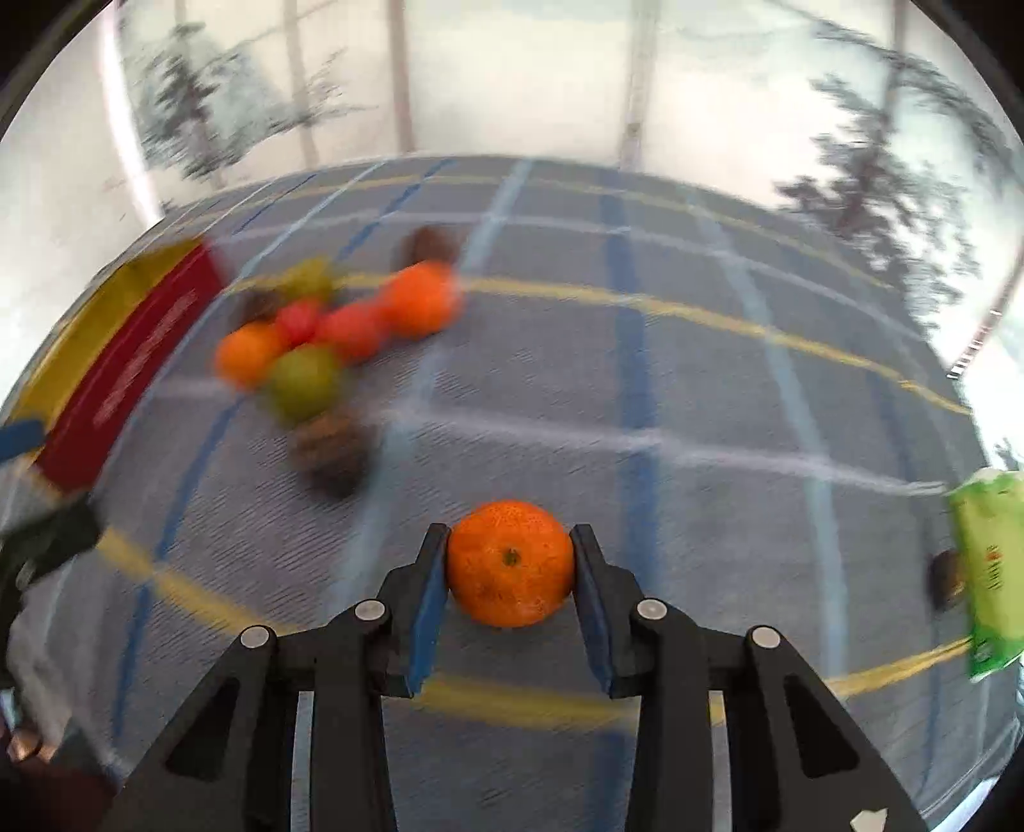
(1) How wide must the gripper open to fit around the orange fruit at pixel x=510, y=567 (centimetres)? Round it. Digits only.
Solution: 3
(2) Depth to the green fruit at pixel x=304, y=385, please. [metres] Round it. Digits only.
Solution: 0.15
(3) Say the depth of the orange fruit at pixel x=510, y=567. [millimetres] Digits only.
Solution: 95
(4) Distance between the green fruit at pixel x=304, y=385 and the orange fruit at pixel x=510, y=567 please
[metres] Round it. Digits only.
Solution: 0.12
